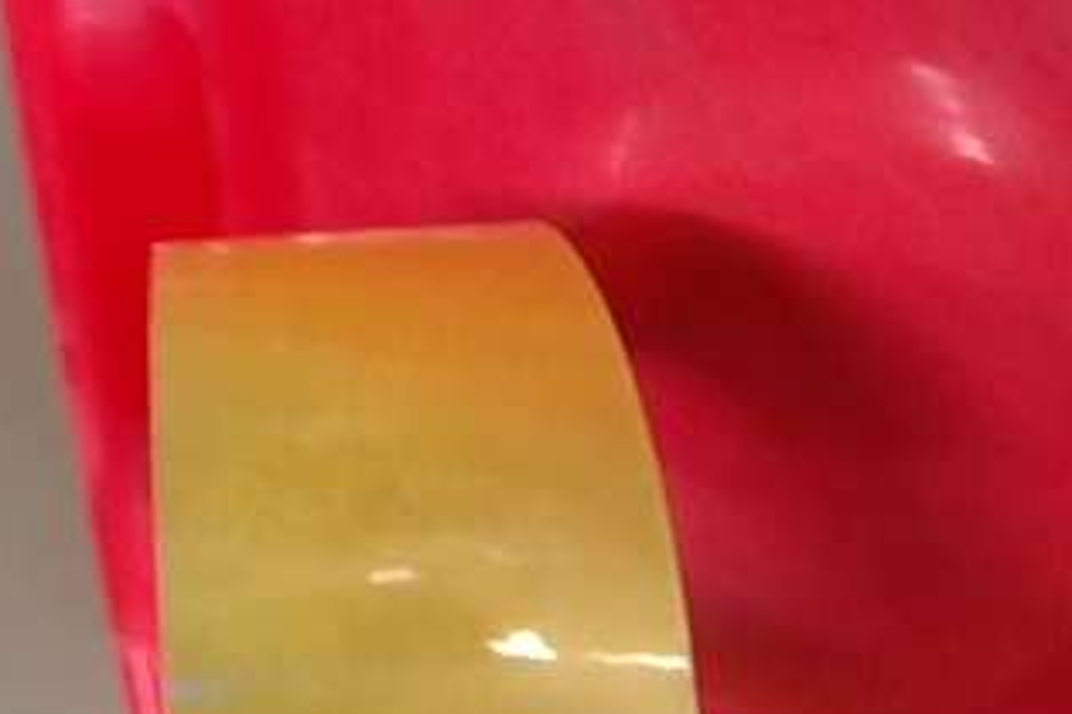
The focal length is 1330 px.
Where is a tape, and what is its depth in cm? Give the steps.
Position in the image: (418, 671)
Endpoints: (164, 702), (693, 670)
Apparent size = √((693 - 164)² + (702 - 670)²) = 530 px
Physical size ≈ 4.8 cm
Depth = focal length × physical size / apparent size = 1330 × 4.8 / 530 = 12.0 cm
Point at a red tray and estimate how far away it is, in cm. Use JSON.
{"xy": [1049, 189], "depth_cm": 14.0}
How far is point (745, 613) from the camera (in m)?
0.191
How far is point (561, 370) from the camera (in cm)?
13.6
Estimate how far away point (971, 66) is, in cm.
14.2
